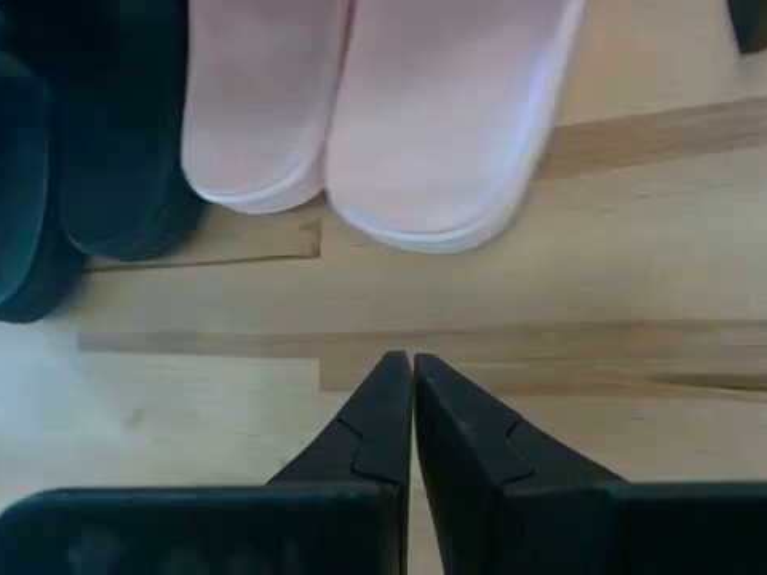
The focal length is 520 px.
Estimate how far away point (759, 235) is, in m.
0.16
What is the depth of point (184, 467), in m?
0.25
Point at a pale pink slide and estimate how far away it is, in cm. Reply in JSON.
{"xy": [456, 64], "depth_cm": 18.4}
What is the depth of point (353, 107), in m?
0.20
